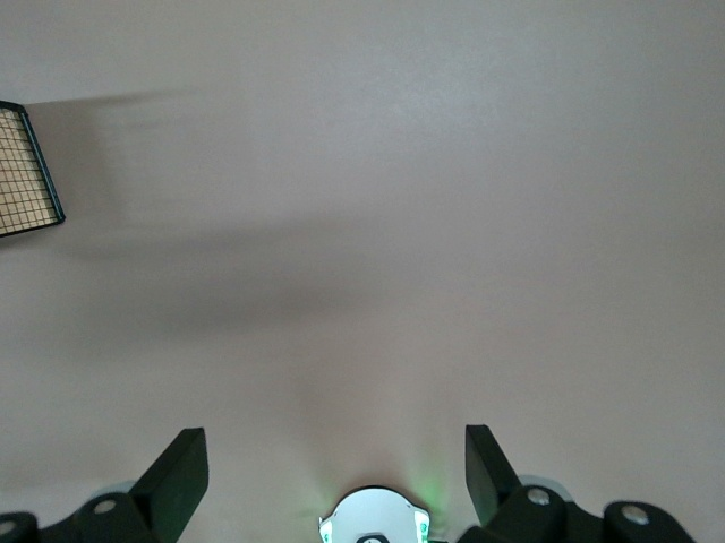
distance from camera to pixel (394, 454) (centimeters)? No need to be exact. 72 cm
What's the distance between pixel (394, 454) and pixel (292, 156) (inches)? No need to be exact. 20 in
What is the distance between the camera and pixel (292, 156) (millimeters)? 590 mm
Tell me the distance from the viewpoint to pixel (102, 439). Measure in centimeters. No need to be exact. 71 cm
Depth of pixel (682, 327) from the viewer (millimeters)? 665 mm
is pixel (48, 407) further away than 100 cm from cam No
